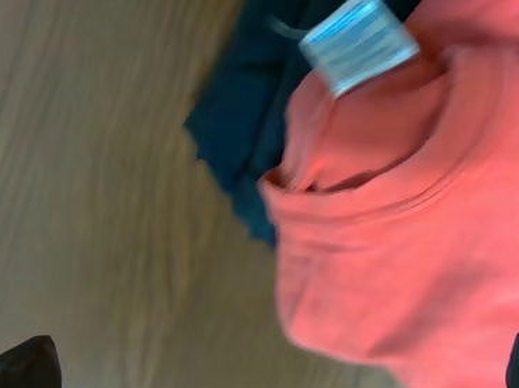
Is the white label narrow enough for gripper fingers that max out at 2.1 cm? Yes or no? Answer: no
The red T-shirt at [498, 192] stays where it is. Does the white label need to move up or down in the image to get there? Answer: down
In the photo, is the white label right or left of the red T-shirt at [498, 192]? Answer: left
